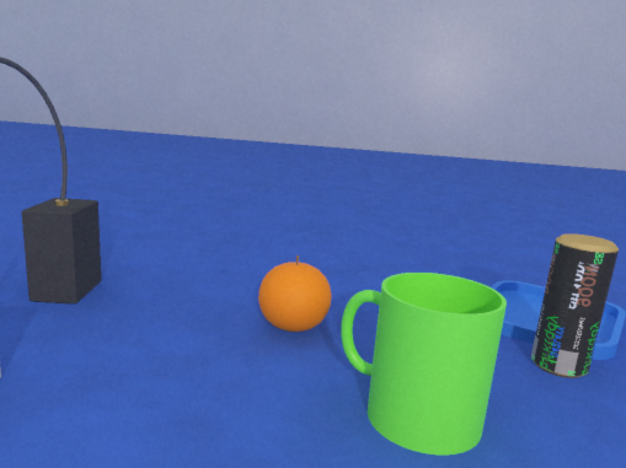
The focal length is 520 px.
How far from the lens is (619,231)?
1.235m

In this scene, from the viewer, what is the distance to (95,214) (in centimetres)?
63.5

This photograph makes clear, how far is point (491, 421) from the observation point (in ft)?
1.400

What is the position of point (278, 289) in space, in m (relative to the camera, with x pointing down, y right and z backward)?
(0.058, -0.036, -0.534)

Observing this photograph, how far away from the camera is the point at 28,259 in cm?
57.6

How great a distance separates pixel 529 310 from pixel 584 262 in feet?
0.695

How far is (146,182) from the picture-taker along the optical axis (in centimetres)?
144.7

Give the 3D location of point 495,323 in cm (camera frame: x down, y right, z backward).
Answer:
(6.3, 12.7, -36.6)

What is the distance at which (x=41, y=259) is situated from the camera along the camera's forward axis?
22.71 inches

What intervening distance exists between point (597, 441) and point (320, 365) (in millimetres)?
236

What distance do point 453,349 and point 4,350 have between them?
40.6 centimetres

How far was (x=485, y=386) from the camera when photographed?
0.380 m

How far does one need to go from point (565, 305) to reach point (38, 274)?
0.557 metres

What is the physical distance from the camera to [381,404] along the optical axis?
39.5 cm

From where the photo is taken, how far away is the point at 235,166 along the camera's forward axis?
1.921 m

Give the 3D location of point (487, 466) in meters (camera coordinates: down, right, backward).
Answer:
(0.167, 0.125, -0.372)
